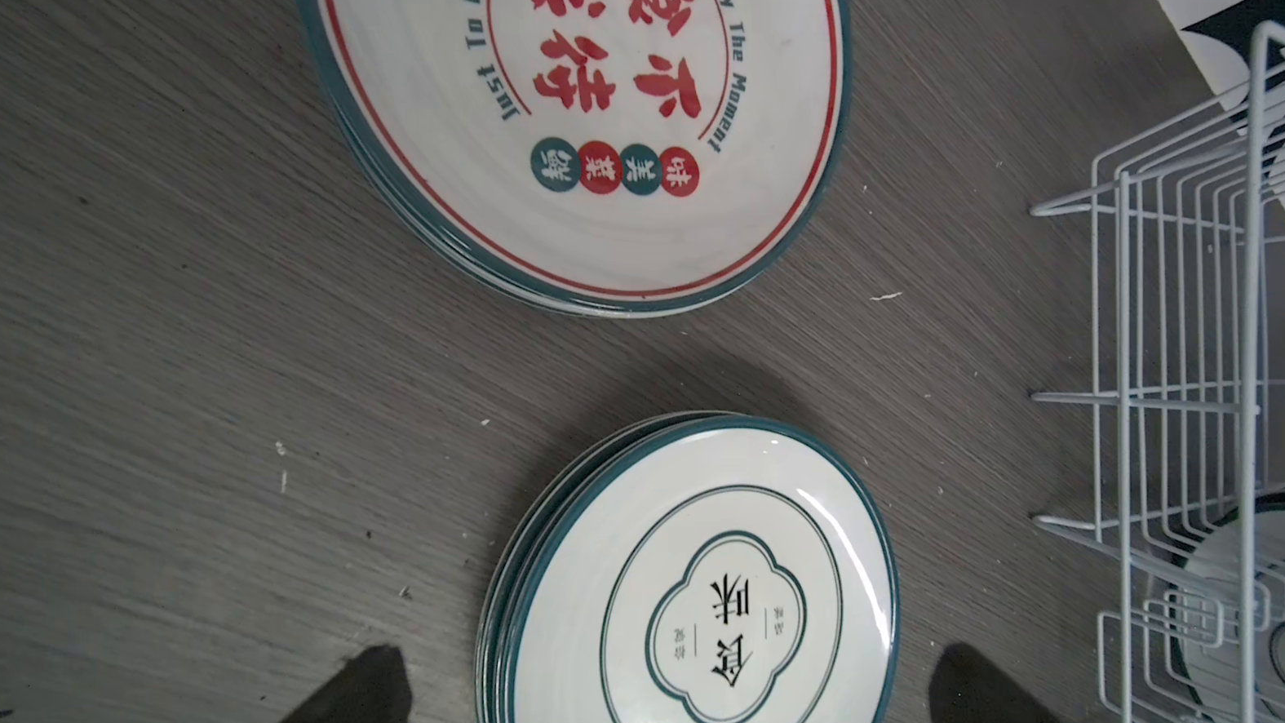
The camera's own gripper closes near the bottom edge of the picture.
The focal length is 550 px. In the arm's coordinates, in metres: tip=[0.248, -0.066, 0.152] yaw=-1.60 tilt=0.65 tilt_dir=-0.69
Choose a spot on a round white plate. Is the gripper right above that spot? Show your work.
Round white plate: at (699, 645)
Spot straight below the gripper: (528, 535)
Gap right in the picture: about 0.067 m
Gap up in the picture: about -0.047 m
Picture right, in the arm's axes = (cos(yaw), sin(yaw)) = (cos(-1.60), sin(-1.60)) = (-0.029, -1.000)
Picture up, in the arm's axes = (-sin(yaw), cos(yaw)) = (1.000, -0.029)
Move = gap right * picture right + gap up * picture up = 0.067 * (-0.029, -1.000) + (-0.047) * (1.000, -0.029) = (-0.049, -0.066) m
New position = tip + move = (0.248, -0.066) + (-0.049, -0.066) = (0.199, -0.132) m
Length of the move = sqrt((-0.049)^2 + (-0.066)^2) = 0.082 m
Lined up (within 0.02 m)? 0.082 >= 0.02, so no
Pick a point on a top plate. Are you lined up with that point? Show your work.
Top plate: at (579, 64)
Spot straight below the gripper: (528, 535)
Gap right in the picture: about 0.016 m
Gap up in the picture: about 0.158 m
Picture right, in the arm's axes = (cos(yaw), sin(yaw)) = (cos(-1.60), sin(-1.60)) = (-0.029, -1.000)
Picture up, in the arm's axes = (-sin(yaw), cos(yaw)) = (1.000, -0.029)
Move = gap right * picture right + gap up * picture up = 0.016 * (-0.029, -1.000) + 0.158 * (1.000, -0.029) = (0.158, -0.021) m
New position = tip + move = (0.248, -0.066) + (0.158, -0.021) = (0.406, -0.087) m
Length of the move = sqrt(0.158^2 + (-0.021)^2) = 0.159 m
Lined up (within 0.02 m)? 0.159 >= 0.02, so no
